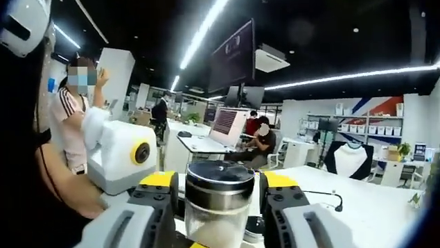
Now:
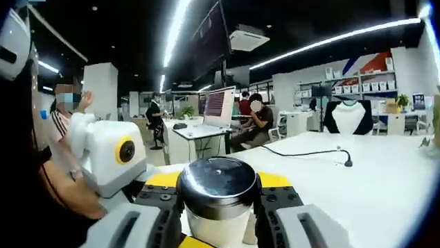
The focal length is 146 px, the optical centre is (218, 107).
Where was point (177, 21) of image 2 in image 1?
[204, 27]
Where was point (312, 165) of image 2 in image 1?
hidden
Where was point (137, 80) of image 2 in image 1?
[151, 75]
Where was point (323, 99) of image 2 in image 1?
[328, 134]
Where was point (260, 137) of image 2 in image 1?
[258, 160]
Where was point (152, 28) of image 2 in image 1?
[178, 28]
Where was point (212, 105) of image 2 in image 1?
[221, 122]
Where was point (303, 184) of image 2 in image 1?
hidden
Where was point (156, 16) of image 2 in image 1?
[185, 17]
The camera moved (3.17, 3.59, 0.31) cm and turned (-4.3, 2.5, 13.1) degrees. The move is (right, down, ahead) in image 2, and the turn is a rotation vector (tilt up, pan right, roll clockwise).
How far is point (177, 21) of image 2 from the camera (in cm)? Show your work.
In image 1: (204, 27)
Lens distortion: too large to triangulate
Depth ≈ 217.6 cm
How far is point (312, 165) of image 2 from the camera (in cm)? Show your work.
In image 1: hidden, so can't triangulate
Depth ≈ 43.9 cm
